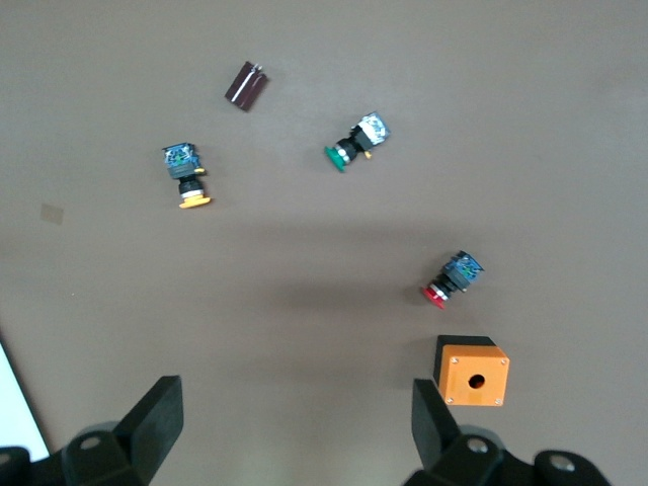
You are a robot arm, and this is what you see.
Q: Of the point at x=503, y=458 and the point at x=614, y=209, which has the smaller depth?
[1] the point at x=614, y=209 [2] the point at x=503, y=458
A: 2
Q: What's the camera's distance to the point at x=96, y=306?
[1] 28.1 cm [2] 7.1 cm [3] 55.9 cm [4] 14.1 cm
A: 3
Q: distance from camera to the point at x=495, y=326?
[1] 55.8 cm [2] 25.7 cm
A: 1
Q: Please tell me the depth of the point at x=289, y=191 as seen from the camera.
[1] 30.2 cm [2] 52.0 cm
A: 2
